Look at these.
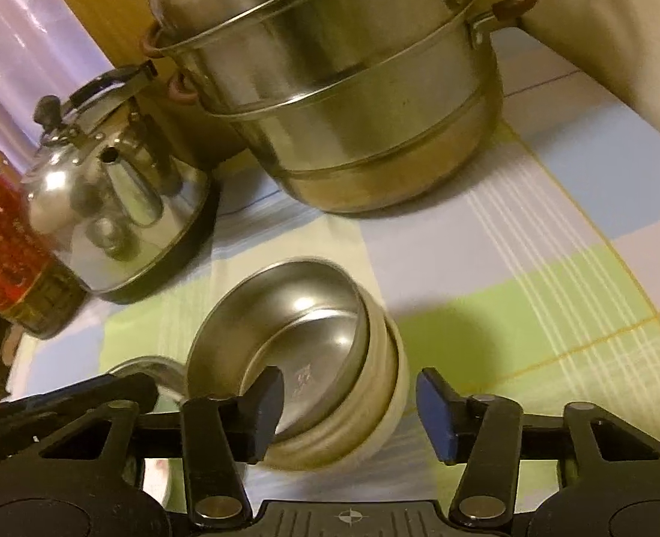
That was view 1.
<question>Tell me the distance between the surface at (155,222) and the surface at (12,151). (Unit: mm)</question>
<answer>Looks like 1262 millimeters.</answer>
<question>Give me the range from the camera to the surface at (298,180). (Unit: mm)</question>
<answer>382 millimeters from the camera.</answer>
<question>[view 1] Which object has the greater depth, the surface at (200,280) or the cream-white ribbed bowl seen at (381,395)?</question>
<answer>Looks like the surface at (200,280).</answer>
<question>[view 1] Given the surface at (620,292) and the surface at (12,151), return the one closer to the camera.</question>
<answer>It looks like the surface at (620,292) is nearer.</answer>
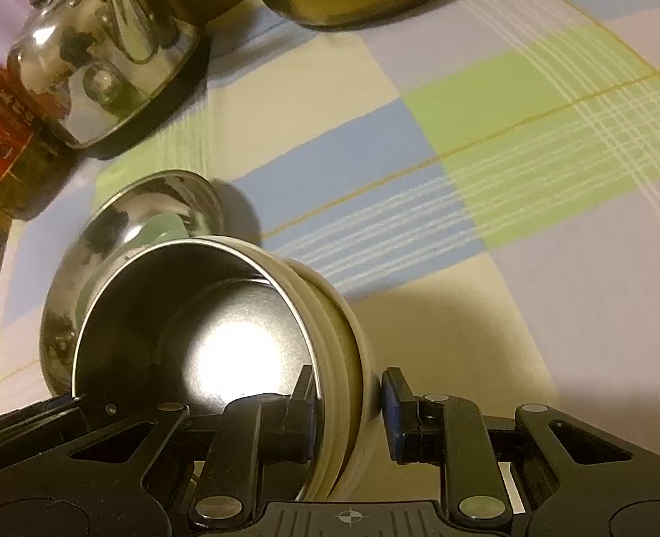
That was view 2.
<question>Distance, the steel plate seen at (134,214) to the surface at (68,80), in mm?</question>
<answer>approx 198 millimeters</answer>
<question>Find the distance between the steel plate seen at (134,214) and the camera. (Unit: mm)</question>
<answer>Roughly 370 millimeters from the viewpoint.</answer>
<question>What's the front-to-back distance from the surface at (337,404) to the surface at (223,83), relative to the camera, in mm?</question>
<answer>It's 329 millimeters farther away.</answer>
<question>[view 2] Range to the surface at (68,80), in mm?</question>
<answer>Close to 401 millimeters.</answer>
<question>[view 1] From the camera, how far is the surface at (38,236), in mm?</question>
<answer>Close to 449 millimeters.</answer>
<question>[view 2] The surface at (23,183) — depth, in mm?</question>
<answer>Around 486 millimeters.</answer>
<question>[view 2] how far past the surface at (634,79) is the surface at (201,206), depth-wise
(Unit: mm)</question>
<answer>Around 90 millimeters deeper.</answer>
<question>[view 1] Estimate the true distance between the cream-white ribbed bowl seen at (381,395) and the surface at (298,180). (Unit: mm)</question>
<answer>They're about 220 millimeters apart.</answer>
